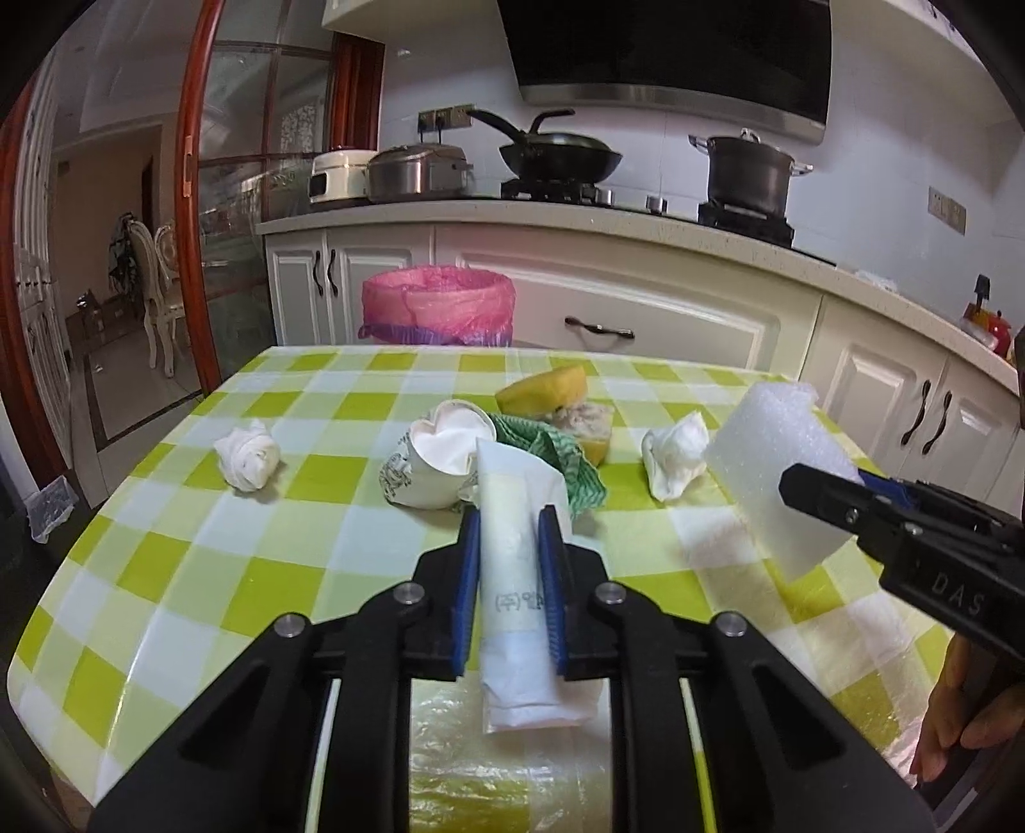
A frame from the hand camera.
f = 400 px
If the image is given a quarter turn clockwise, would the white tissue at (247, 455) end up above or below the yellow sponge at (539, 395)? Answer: above
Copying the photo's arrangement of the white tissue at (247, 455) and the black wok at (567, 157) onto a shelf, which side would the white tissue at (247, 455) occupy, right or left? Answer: left
